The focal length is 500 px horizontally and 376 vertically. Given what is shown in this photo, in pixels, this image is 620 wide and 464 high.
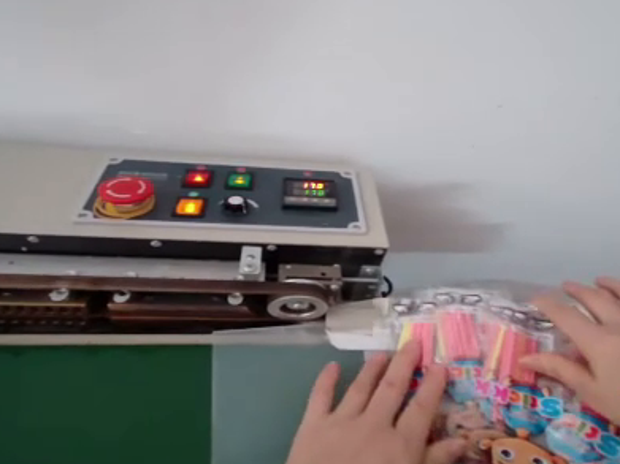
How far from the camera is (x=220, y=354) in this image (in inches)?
15.59

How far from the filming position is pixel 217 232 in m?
0.394

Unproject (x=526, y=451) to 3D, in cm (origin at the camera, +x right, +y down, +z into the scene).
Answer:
(13.8, 18.4, 32.7)

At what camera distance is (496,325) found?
387mm

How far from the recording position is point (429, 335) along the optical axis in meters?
0.392

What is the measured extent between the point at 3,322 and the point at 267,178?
266 mm

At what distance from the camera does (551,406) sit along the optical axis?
1.129 feet

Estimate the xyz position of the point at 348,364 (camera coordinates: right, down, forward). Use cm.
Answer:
(3.0, 13.4, 39.4)

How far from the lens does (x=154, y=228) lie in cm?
39.1

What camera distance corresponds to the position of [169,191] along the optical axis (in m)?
0.432

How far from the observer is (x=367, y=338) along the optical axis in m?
0.414

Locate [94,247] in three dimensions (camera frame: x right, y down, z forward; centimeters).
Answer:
(-16.5, 1.5, 39.3)

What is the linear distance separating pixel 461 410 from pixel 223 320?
0.200m

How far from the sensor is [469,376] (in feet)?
1.211
